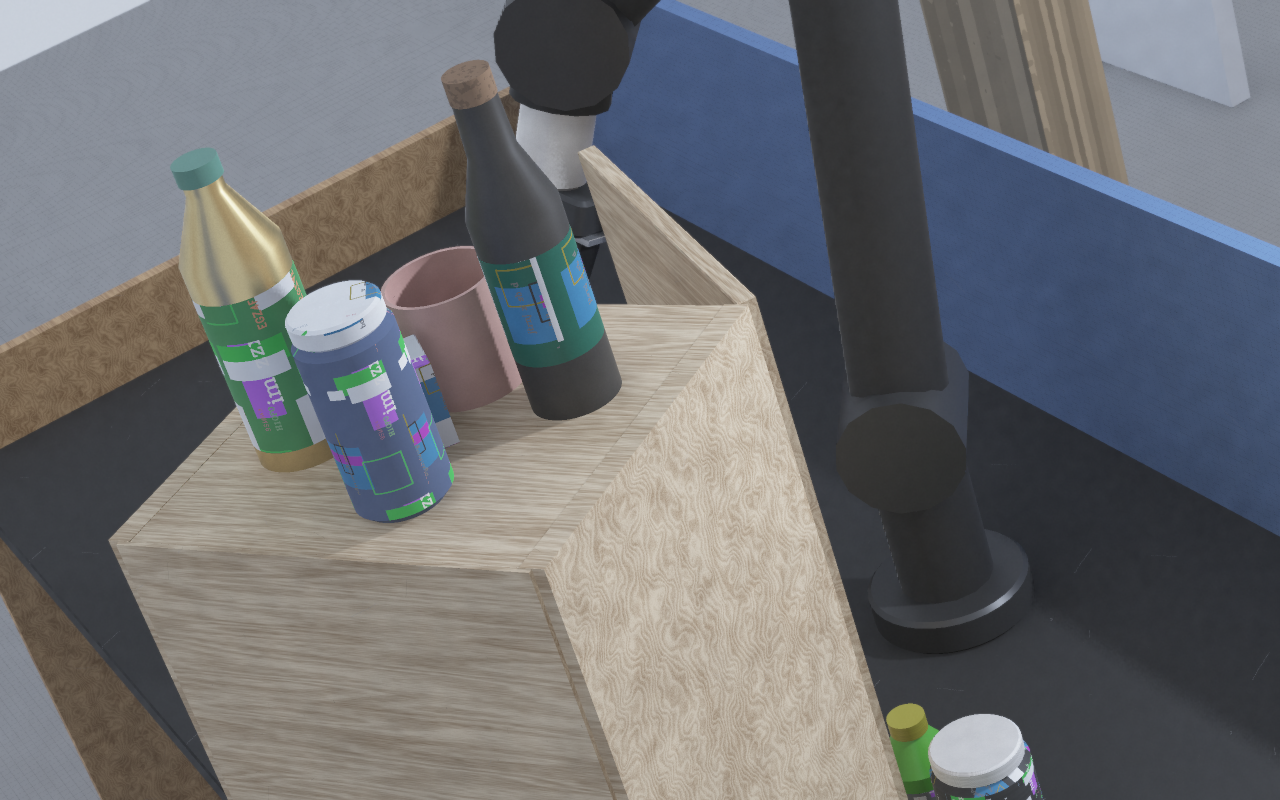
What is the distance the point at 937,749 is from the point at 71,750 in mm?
2094

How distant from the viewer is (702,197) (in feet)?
10.466

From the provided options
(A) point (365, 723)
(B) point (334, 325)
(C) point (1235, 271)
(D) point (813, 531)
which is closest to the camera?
(B) point (334, 325)

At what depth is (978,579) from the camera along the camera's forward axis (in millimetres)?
2431

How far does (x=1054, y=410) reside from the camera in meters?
2.689

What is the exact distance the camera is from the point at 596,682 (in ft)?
5.481

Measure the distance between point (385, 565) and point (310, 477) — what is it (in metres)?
0.135

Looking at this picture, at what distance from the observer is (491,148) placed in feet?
5.503

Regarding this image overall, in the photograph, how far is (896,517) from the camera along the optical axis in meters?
2.397

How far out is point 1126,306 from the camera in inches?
97.30

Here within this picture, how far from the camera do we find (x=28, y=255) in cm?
540.1

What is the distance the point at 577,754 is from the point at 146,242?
374.2 cm

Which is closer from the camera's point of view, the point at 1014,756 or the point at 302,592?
the point at 302,592

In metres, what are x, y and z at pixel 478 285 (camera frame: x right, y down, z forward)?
(-0.102, -0.072, 1.772)

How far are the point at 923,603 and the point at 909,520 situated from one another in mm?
90

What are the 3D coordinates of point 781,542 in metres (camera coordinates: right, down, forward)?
(0.094, 0.094, 1.863)

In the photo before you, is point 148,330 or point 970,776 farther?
point 148,330
